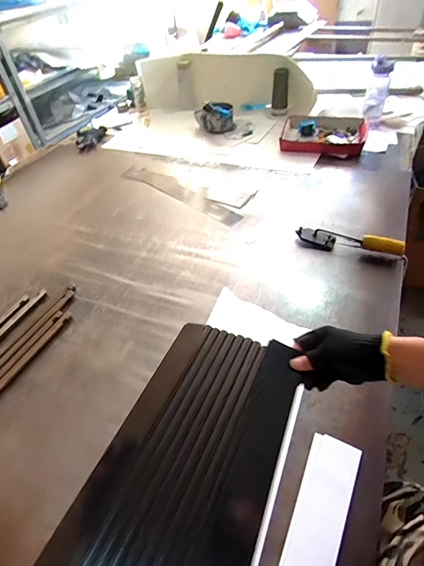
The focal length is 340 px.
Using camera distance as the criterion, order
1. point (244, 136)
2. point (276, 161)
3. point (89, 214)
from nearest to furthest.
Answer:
point (89, 214) < point (276, 161) < point (244, 136)

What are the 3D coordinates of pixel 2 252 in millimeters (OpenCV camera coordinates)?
(-623, -89, 1020)

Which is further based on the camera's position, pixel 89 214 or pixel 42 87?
pixel 42 87

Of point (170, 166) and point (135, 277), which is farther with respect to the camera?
point (170, 166)

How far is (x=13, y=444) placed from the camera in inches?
24.98

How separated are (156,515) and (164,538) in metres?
0.037

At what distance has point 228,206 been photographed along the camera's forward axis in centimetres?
113.7

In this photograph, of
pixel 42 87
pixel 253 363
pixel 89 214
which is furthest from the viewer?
pixel 42 87

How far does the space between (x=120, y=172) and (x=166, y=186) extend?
24.5 centimetres

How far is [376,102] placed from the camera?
149.2 cm

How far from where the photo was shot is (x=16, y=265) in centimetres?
96.7

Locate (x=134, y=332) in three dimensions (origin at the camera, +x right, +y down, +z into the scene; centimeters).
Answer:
(-17.8, 11.5, 78.7)

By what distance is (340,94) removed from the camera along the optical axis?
1.826 m

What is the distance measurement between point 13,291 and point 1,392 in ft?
1.013

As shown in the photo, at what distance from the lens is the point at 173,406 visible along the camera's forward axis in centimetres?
67.8

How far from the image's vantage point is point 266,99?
1780 millimetres

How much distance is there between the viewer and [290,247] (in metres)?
0.955

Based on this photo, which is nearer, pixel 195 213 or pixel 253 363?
pixel 253 363

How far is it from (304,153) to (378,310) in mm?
758

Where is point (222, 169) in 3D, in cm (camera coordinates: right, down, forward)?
(3.8, -43.4, 131.8)

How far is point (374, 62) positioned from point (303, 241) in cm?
99.6

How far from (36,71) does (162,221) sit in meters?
1.972

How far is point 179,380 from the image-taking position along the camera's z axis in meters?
0.706
